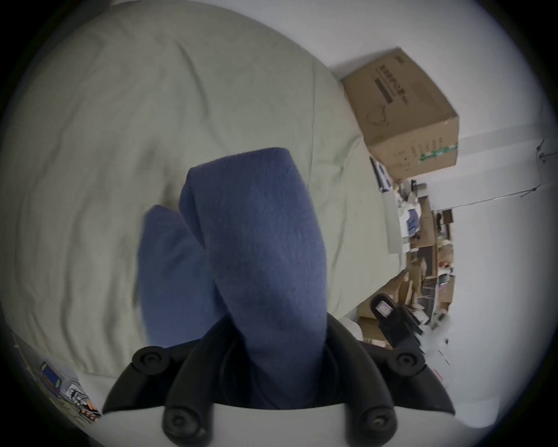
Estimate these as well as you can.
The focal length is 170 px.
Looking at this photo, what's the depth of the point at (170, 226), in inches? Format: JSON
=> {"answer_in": 5.8}
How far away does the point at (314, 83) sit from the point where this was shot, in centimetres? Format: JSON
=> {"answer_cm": 44.8}
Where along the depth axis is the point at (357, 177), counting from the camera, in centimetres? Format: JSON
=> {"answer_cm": 47.7}
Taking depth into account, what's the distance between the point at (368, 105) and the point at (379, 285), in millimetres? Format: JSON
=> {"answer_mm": 843}
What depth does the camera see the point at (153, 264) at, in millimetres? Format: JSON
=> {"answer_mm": 134}
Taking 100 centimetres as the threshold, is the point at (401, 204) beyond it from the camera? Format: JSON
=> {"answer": false}
